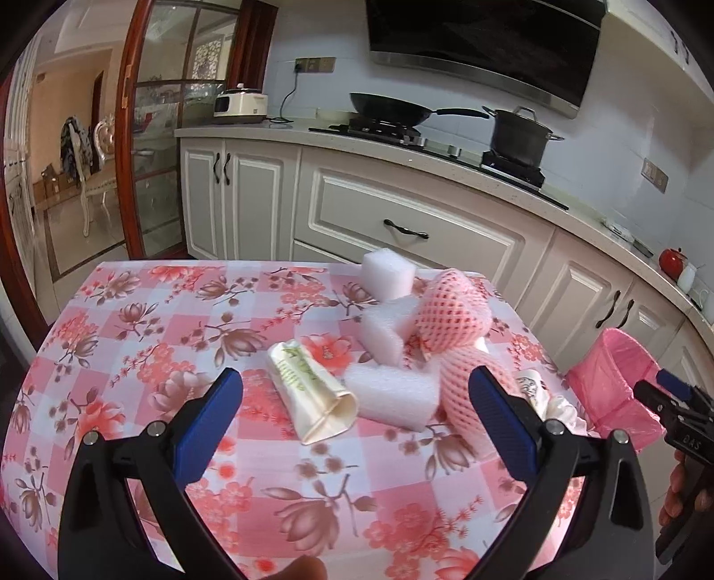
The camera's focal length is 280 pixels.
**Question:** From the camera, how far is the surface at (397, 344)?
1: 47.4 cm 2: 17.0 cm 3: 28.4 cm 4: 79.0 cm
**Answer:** 3

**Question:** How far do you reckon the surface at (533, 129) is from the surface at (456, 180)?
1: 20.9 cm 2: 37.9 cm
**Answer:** 2

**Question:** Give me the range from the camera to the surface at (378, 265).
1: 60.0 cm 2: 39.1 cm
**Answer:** 2

